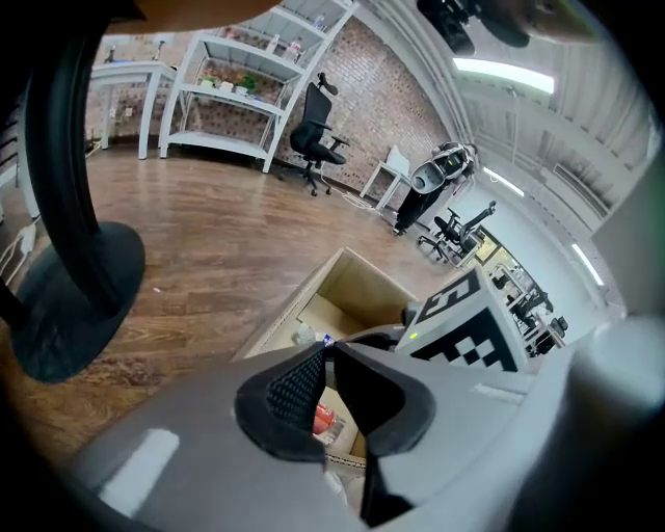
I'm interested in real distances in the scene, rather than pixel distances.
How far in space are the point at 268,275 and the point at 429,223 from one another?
594.7 cm

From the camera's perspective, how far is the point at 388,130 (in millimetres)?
2020

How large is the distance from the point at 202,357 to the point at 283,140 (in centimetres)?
226.9

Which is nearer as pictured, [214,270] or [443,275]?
[214,270]

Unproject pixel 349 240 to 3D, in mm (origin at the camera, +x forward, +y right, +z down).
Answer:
(1041, 119, -168)

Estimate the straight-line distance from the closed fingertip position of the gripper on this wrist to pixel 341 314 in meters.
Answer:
0.427

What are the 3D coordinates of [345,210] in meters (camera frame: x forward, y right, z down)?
(1.562, 0.139, -0.569)

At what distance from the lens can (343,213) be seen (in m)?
1.449

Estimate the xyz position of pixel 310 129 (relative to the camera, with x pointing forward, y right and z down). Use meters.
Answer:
(1.124, -0.193, -1.208)

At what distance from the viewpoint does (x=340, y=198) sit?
6.113ft

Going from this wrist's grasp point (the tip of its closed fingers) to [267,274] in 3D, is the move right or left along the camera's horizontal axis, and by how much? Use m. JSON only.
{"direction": "left", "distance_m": 0.229}

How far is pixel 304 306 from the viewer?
450mm

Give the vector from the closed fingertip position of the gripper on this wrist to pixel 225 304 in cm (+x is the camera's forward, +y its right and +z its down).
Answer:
(25.8, -29.2, 5.3)

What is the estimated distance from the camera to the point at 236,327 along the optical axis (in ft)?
1.121

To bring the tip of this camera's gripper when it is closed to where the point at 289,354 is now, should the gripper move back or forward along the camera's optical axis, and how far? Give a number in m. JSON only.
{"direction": "back", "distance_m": 0.029}

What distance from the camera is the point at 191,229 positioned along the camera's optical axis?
473 millimetres

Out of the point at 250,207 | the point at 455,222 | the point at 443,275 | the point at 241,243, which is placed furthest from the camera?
the point at 455,222

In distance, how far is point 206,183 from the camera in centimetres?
74.3

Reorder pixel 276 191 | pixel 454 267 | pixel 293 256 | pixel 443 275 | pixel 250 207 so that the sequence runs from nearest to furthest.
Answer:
pixel 293 256, pixel 250 207, pixel 276 191, pixel 443 275, pixel 454 267

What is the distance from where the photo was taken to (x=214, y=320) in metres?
0.323

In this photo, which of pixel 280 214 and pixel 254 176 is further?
pixel 254 176

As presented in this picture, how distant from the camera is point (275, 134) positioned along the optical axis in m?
1.118

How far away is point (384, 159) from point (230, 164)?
2502 millimetres

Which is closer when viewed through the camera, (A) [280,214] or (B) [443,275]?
(A) [280,214]

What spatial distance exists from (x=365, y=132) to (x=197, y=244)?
103.85 inches

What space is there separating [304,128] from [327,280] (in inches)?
56.87

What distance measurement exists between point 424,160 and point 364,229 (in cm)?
298.7
